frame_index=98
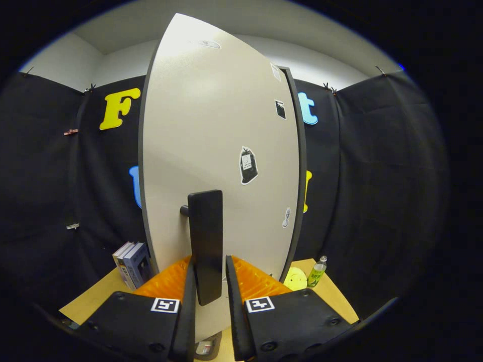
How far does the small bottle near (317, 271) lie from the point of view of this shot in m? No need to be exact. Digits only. 0.53
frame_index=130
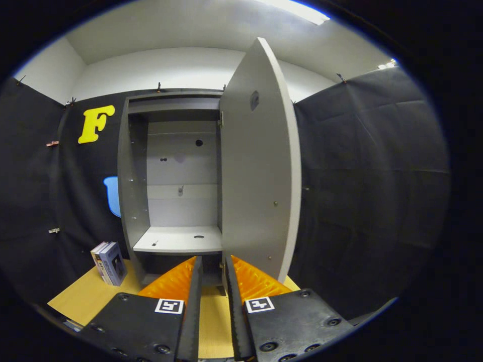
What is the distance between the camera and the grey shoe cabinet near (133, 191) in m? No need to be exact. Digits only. 0.50
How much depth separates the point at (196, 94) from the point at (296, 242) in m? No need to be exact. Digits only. 0.66
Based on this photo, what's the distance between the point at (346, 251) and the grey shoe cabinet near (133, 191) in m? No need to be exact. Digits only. 1.13
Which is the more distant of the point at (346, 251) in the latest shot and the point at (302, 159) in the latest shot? point at (302, 159) in the latest shot
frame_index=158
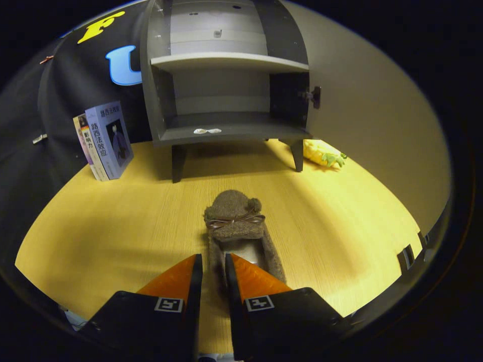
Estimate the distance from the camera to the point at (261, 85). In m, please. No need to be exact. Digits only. 0.51
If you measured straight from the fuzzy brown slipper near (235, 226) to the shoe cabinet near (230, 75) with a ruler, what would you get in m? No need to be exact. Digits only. 0.56
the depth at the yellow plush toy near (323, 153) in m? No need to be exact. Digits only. 0.42
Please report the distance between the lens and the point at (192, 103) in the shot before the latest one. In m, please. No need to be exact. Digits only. 0.46
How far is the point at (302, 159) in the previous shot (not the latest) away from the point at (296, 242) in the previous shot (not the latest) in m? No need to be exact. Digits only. 0.69
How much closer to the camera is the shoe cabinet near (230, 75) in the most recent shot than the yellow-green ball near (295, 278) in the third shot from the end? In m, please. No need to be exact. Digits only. 0.09
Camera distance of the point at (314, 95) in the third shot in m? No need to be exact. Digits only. 0.28
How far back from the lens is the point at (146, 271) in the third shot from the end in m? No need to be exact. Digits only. 0.52
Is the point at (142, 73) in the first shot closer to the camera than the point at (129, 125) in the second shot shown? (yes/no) No.
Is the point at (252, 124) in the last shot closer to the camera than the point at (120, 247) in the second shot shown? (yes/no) Yes.
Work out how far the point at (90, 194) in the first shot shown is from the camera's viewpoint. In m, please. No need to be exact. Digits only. 0.67
